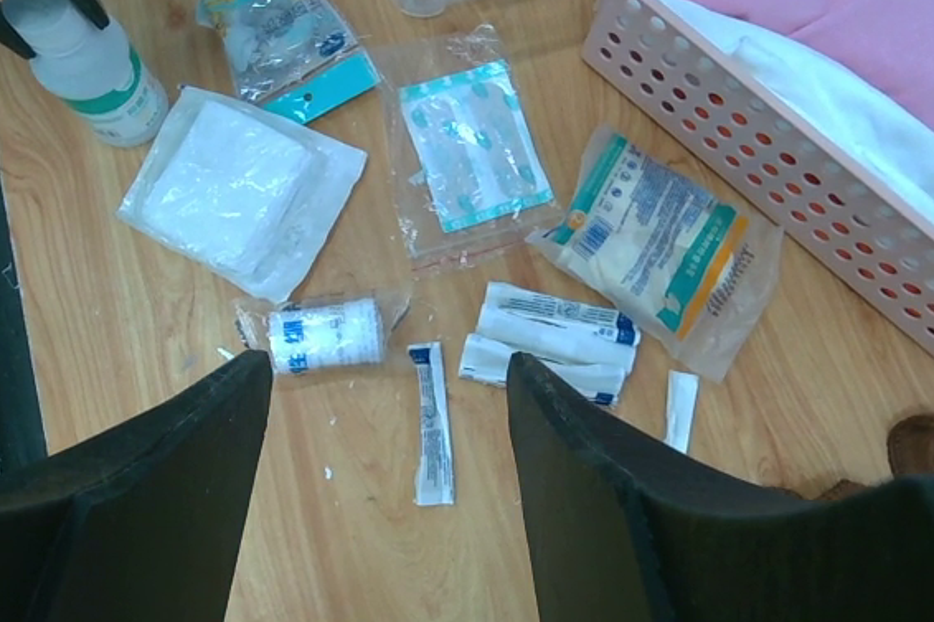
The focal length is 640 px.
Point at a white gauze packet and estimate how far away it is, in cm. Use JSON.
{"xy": [241, 188], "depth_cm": 34.2}
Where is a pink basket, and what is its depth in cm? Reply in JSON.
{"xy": [857, 226], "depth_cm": 30.4}
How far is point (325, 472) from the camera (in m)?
0.33
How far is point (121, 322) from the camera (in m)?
0.34
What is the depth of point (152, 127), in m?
0.36
